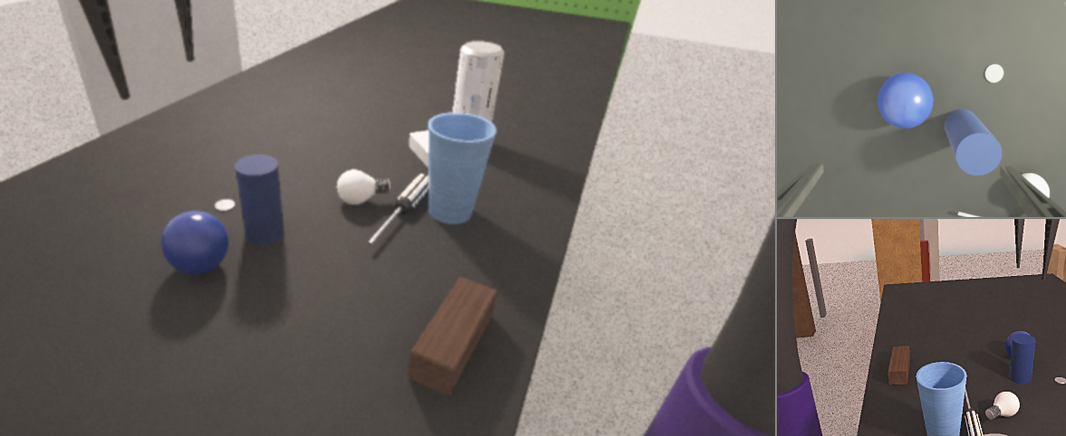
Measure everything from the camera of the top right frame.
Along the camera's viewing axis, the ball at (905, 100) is 22.7 centimeters out.
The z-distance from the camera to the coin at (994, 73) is 27.8 centimeters.
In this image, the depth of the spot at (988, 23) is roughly 26.6 centimeters.
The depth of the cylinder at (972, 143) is 21.4 centimeters.
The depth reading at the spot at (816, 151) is 29.7 centimeters.
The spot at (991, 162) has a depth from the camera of 21.9 centimeters.
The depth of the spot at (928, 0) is 25.8 centimeters.
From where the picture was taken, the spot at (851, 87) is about 27.8 centimeters away.
